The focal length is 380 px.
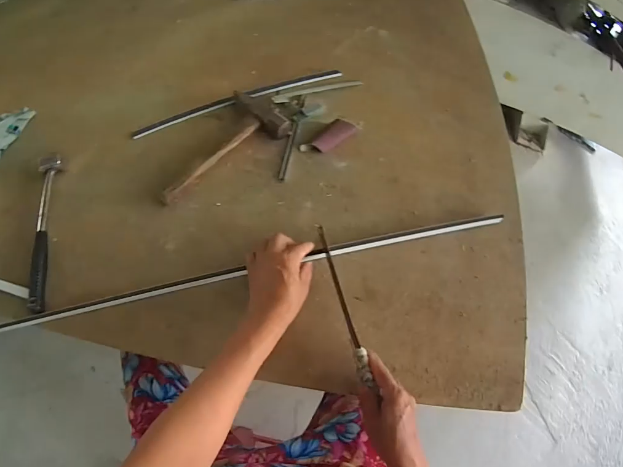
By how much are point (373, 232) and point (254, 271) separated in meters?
0.197

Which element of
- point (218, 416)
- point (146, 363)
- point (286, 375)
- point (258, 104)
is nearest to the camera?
point (218, 416)

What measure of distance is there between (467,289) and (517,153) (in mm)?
1092

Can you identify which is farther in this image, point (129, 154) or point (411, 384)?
point (129, 154)

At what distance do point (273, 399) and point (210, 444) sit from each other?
648 mm

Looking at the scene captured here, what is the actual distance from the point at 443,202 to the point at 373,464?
1.358 feet

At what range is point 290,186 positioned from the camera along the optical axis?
583 millimetres

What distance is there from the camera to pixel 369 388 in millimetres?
435

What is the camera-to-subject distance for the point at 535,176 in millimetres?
1328

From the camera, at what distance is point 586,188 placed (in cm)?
134.0

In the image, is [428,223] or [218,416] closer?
[218,416]

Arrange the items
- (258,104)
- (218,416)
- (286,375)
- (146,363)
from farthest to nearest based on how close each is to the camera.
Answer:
(258,104)
(146,363)
(286,375)
(218,416)

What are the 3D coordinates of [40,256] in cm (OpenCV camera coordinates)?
(-41.7, 2.2, 48.2)

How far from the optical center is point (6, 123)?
568 millimetres

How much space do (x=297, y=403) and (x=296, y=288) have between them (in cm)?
60.3

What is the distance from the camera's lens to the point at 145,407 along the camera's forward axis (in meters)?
0.475

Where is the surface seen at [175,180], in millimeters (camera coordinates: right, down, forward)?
(-209, -88, 565)

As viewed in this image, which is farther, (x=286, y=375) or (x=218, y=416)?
(x=286, y=375)

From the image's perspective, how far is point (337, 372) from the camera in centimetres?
47.5

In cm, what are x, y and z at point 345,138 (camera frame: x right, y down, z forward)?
(5.9, -16.1, 62.8)

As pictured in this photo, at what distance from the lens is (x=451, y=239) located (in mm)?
575

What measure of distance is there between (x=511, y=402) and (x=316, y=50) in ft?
2.411

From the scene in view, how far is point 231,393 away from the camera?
0.357 m
